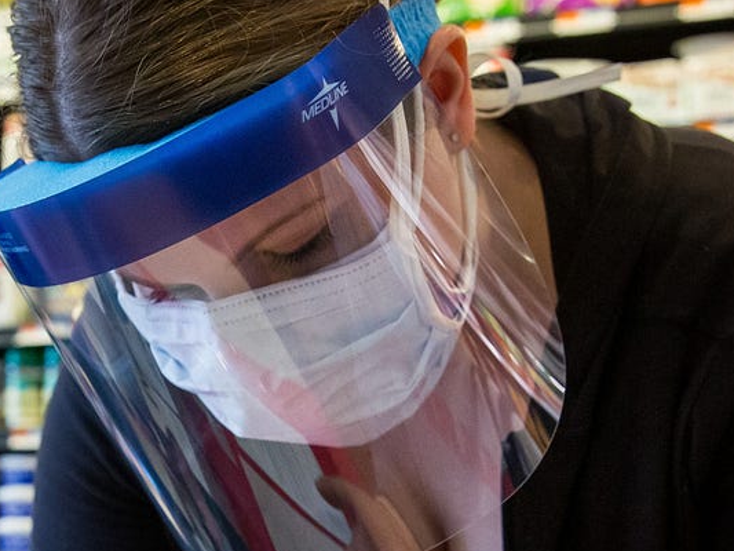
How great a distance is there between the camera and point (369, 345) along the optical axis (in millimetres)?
849

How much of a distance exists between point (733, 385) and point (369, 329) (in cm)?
24

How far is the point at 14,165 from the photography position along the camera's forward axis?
2.85 ft

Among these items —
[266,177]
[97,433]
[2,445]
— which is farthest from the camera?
[2,445]

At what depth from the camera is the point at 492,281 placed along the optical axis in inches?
35.3

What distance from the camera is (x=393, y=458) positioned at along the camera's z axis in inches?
34.2

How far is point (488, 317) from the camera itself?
886 mm

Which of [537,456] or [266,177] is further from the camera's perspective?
[537,456]

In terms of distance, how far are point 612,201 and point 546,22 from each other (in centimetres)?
217

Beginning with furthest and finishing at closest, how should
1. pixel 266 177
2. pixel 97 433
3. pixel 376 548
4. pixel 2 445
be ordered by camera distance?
pixel 2 445 > pixel 97 433 > pixel 376 548 > pixel 266 177

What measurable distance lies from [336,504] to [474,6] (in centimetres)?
238

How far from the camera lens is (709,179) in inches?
38.9

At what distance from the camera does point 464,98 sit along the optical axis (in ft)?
2.92

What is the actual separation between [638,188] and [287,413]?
30 cm

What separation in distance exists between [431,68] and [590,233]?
0.60 ft

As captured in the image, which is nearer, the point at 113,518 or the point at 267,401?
the point at 267,401

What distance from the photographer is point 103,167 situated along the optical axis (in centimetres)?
75

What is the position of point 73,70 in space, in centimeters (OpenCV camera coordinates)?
(-17, -12, 81)

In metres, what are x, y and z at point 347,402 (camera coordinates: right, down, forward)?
(-0.01, 0.08, 0.85)

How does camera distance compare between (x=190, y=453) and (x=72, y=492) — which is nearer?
(x=190, y=453)

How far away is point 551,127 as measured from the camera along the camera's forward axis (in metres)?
1.03

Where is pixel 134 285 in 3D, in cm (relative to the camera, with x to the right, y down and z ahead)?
(-14, 1, 84)

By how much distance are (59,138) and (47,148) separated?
20mm
